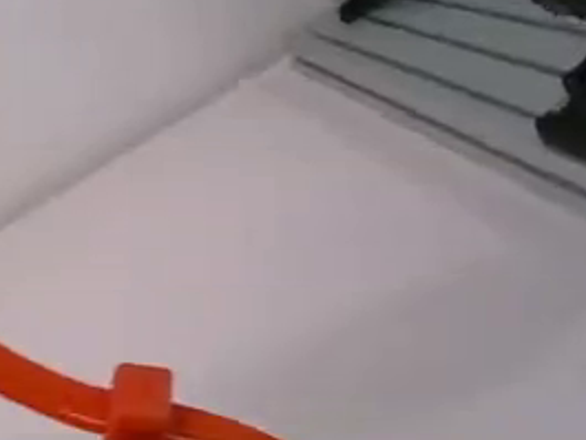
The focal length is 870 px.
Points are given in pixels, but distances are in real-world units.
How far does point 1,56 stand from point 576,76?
553 mm

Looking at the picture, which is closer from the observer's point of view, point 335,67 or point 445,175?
point 445,175

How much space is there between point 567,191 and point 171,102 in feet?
1.639

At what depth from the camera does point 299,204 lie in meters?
0.646

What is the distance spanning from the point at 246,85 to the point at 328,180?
29.1cm

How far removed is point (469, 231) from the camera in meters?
0.531

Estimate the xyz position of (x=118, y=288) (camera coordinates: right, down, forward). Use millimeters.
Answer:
(-136, 53, 657)

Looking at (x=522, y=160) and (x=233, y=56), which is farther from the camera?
(x=233, y=56)

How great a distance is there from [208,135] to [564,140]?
0.420 m

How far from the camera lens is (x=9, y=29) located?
827 mm

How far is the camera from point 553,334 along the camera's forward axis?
0.433 metres

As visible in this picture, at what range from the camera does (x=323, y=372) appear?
47.7 cm

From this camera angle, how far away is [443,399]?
0.427m

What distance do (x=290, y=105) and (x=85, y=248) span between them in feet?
0.766

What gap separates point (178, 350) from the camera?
0.555m

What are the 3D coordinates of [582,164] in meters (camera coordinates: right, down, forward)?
(0.151, -0.029, 0.489)

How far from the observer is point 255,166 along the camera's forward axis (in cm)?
73.3

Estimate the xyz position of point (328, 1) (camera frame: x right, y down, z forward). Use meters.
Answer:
(0.034, -0.229, 0.925)

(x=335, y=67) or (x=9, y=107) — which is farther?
(x=9, y=107)

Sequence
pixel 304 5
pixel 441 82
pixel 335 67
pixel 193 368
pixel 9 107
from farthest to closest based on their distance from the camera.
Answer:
pixel 304 5
pixel 9 107
pixel 335 67
pixel 441 82
pixel 193 368

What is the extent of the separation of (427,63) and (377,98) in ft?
0.173

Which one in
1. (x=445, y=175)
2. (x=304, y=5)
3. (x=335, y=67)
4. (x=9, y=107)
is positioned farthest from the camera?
(x=304, y=5)

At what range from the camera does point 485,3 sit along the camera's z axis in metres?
0.720
